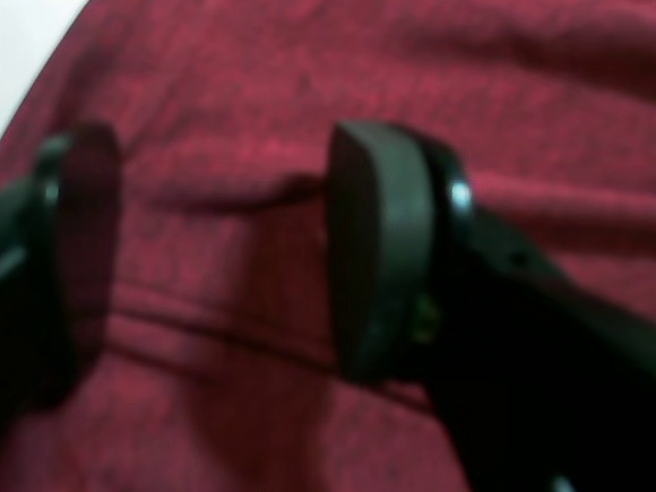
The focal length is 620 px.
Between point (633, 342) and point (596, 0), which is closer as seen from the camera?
point (633, 342)

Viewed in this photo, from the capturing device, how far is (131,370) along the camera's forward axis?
0.114 meters

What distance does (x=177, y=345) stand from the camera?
0.117 m

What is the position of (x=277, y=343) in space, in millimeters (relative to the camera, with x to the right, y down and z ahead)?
(-10, 19, 123)

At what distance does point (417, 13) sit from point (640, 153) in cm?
7.0

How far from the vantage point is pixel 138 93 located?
11.6cm

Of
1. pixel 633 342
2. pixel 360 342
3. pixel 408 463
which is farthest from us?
pixel 408 463

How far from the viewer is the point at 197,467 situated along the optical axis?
11.6 centimetres

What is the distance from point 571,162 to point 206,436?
110 millimetres

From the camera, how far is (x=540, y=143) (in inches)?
6.26

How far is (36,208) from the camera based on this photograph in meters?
0.080

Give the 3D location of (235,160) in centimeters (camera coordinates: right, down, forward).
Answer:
(-1.9, -1.7, 12.2)

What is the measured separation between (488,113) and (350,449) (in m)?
0.084

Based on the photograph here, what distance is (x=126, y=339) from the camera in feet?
0.374

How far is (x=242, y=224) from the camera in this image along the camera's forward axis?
124mm

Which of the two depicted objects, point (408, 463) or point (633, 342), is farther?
point (408, 463)

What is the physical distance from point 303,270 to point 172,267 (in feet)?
0.087

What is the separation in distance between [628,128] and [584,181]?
0.066ft

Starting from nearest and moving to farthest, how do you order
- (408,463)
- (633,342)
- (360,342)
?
1. (633,342)
2. (360,342)
3. (408,463)

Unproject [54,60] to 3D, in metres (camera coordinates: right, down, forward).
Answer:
(-0.054, -0.037, 0.113)

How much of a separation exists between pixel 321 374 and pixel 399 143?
0.053 meters

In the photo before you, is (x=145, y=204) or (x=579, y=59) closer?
(x=145, y=204)

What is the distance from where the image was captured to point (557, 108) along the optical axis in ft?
0.527
